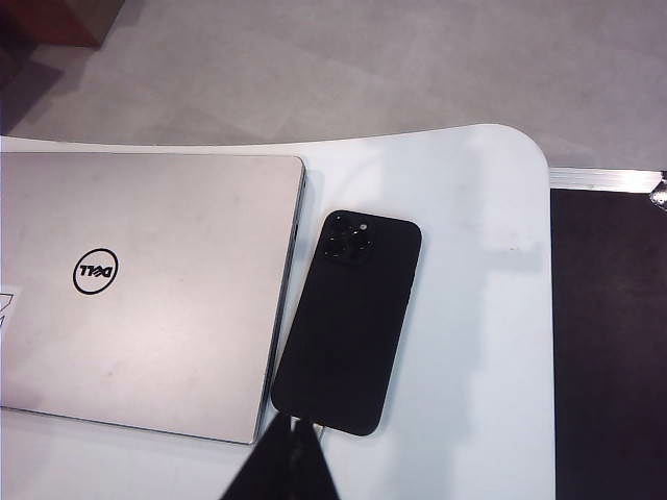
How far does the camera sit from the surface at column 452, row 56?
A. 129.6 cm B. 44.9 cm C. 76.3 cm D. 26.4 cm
A.
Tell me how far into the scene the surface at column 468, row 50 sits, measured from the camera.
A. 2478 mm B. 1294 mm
B.
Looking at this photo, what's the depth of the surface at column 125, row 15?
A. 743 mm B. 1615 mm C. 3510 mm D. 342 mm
B.
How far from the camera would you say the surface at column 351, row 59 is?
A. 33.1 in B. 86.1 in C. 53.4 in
C.
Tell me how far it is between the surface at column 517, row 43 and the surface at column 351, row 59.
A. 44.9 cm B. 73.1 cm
A.
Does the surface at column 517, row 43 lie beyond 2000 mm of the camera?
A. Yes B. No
B.
